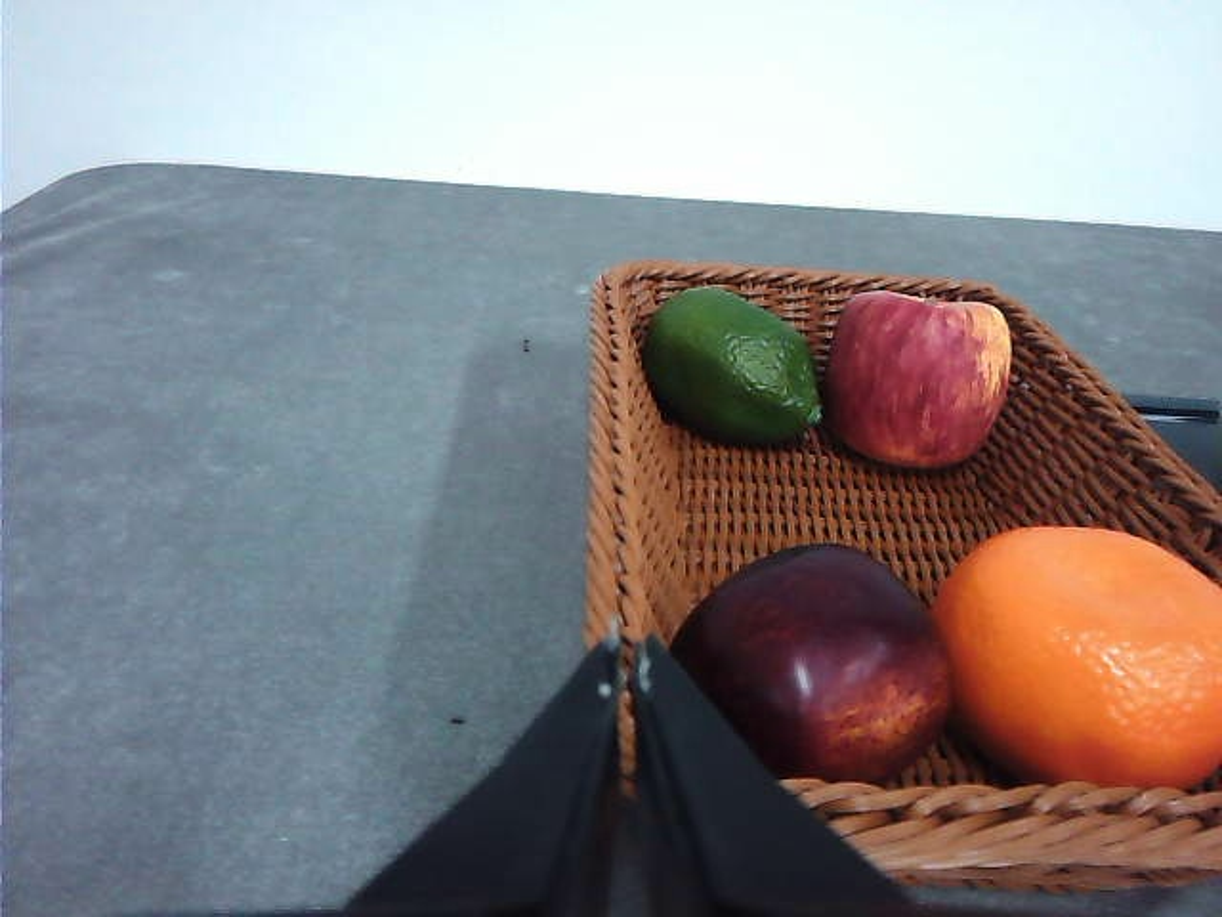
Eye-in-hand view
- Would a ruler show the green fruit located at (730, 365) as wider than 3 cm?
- Yes
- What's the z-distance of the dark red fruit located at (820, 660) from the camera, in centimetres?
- 19.7 cm
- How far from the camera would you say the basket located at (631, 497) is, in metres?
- 0.246 m
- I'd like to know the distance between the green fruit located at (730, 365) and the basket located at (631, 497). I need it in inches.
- 4.7 in
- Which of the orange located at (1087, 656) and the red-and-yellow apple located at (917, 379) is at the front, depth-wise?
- The orange
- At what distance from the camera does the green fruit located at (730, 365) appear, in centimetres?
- 34.7 cm
